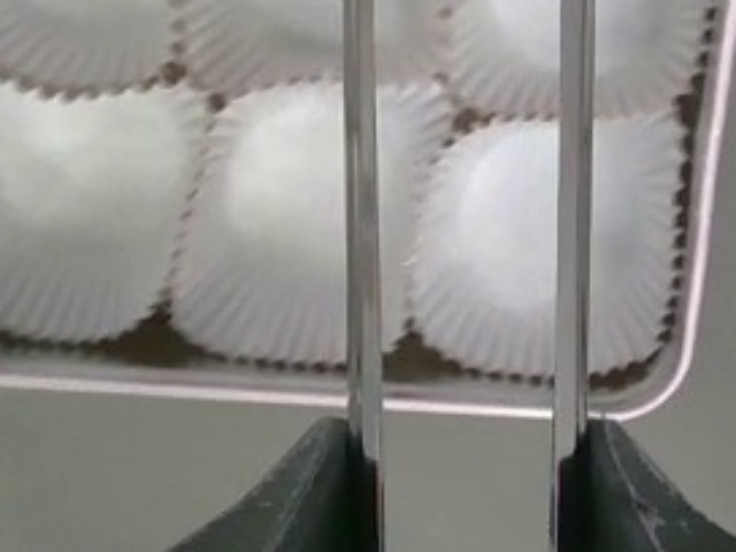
The nearer to the camera, of the spot at (480,17) and the spot at (196,550), is the spot at (196,550).
Straight-line distance, the spot at (604,288) to the spot at (477,152): 1.8 in.
Between the spot at (604,288) and the spot at (466,539), the one more in the foreground is the spot at (604,288).
The distance between the camera and the spot at (250,6) comes out to 9.9 in.
In this image, the depth of the spot at (6,125) is roughly 10.9 in.
The distance from the spot at (250,6) to the spot at (480,17) is 2.1 in.
